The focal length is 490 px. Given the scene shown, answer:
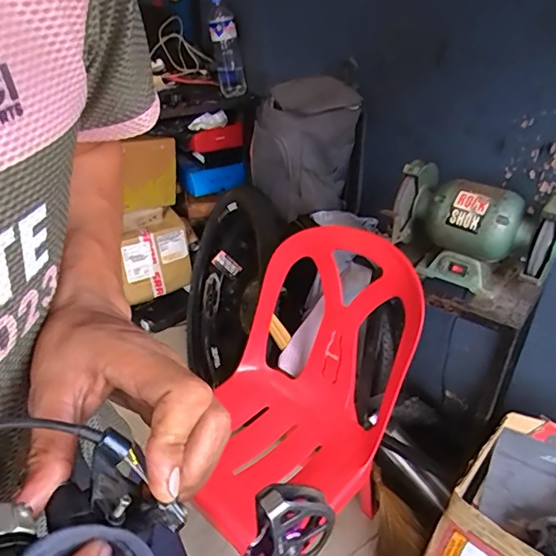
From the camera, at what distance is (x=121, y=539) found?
0.209m

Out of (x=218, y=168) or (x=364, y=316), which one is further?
(x=218, y=168)

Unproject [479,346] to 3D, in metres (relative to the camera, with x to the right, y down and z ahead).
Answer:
(0.491, 0.168, 1.202)

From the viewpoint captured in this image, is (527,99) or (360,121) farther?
(360,121)

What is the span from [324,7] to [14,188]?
1408 millimetres

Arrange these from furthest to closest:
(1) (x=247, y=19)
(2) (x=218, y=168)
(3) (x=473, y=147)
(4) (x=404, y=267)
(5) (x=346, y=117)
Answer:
(2) (x=218, y=168), (1) (x=247, y=19), (5) (x=346, y=117), (3) (x=473, y=147), (4) (x=404, y=267)

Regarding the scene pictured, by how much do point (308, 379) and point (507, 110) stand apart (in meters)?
0.705

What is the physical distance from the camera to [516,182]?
3.321 feet

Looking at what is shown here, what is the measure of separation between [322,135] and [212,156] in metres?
0.595

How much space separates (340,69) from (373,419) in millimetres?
907

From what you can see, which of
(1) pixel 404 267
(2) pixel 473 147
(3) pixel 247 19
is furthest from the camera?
(3) pixel 247 19

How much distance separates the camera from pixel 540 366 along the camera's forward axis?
3.756 feet

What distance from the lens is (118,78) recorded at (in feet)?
1.068

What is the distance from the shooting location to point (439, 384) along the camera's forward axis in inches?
52.99

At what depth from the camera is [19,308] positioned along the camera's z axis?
0.847ft

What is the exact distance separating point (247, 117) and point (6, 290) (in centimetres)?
161.4

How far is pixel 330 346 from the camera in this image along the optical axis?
42.44 inches

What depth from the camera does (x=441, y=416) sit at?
53.61 inches

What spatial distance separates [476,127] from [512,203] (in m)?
0.271

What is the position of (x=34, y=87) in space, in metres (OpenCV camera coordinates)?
(-0.111, -0.087, 0.226)

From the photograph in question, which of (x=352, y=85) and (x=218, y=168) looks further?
(x=218, y=168)

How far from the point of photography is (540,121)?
0.926 metres

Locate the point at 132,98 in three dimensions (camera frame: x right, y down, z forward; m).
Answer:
(-0.102, -0.126, 0.346)
